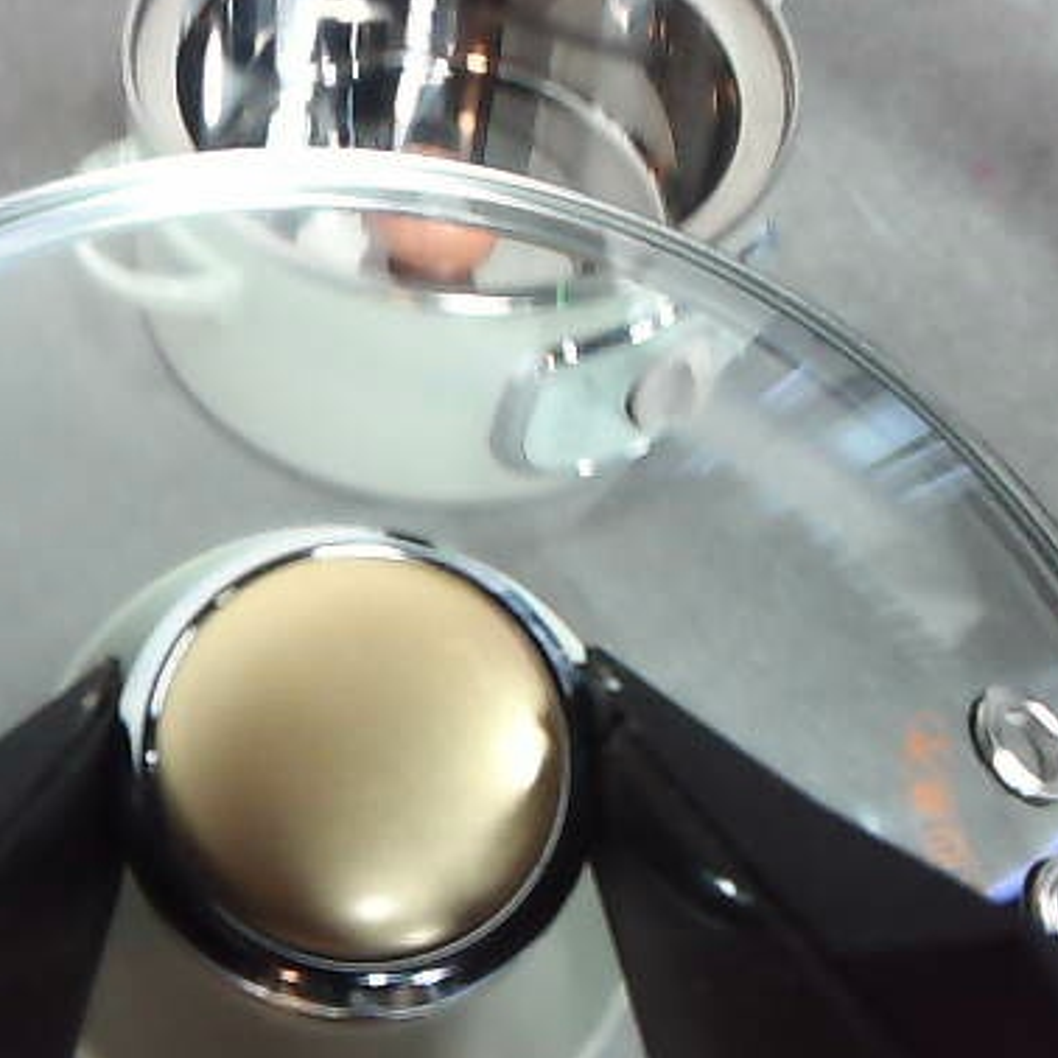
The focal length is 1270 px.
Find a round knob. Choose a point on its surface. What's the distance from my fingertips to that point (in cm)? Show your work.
Where the fingertips would meet: pixel (353, 695), depth: about 13.3 cm
Round knob: pixel (362, 737), depth: about 10.7 cm
Ahead = object depth - fingertip depth = 10.7 - 13.3 = -2.6 cm
Right of the fingertips: about 0.1 cm
Down from the fingertips: about -0.2 cm
Total distance = sqrt(ahead^2 + right^2 + down^2) = sqrt((-2.6)^2 + 0.1^2 + (-0.2)^2) = 2.6 cm
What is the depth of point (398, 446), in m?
0.462
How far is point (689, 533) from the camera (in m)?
0.493
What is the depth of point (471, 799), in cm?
10.5
